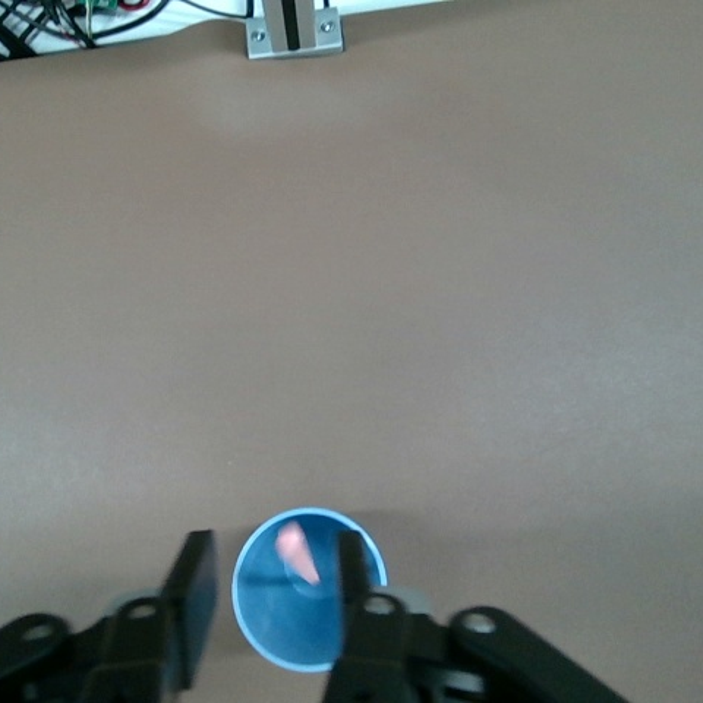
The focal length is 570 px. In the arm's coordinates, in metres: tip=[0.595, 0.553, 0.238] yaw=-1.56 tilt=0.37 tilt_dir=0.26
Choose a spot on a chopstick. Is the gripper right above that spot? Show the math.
Chopstick: at (296, 552)
Going straight down, the gripper lands at: (317, 527)
Offset right in the image ≈ -0.015 m
Offset up in the image ≈ -0.017 m
Image right, in the arm's axes = (cos(yaw), sin(yaw)) = (cos(-1.56), sin(-1.56)) = (0.011, -1.000)
Image up, in the arm's axes = (-sin(yaw), cos(yaw)) = (1.000, 0.011)
Move = offset right * image right + offset up * image up = -0.015 * (0.011, -1.000) + (-0.017) * (1.000, 0.011) = (-0.017, 0.015) m
New position = tip + move = (0.595, 0.553) + (-0.017, 0.015) = (0.578, 0.568) m
Length of the move = sqrt((-0.017)^2 + 0.015^2) = 0.023 m
Lined up (within 0.02 m)? 0.023 >= 0.02, so no
